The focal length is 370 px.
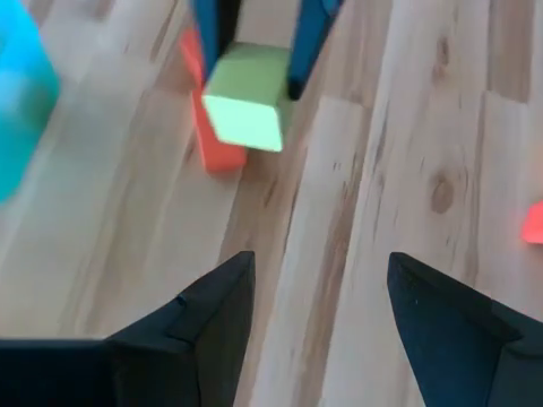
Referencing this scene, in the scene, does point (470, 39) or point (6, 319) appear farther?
point (470, 39)

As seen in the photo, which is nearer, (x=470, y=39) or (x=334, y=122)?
(x=334, y=122)

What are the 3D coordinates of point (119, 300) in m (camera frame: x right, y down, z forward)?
(-0.097, 0.062, 0.239)

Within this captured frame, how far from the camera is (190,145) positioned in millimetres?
274

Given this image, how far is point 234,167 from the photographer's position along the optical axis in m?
0.27

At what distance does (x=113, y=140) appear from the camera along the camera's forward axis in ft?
0.89

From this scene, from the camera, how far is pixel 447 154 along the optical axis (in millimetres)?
281

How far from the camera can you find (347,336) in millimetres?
240

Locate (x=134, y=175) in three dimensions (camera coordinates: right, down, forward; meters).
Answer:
(-0.097, -0.020, 0.265)

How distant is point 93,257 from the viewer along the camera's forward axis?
248mm

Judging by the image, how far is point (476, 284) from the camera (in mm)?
252

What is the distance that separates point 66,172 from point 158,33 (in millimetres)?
130

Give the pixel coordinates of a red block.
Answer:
[213,147]

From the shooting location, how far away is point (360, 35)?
1.003ft

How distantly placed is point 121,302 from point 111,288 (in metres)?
0.01

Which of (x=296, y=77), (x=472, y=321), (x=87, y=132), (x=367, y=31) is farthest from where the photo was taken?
(x=367, y=31)

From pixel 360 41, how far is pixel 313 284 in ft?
0.67

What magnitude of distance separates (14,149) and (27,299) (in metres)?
0.10
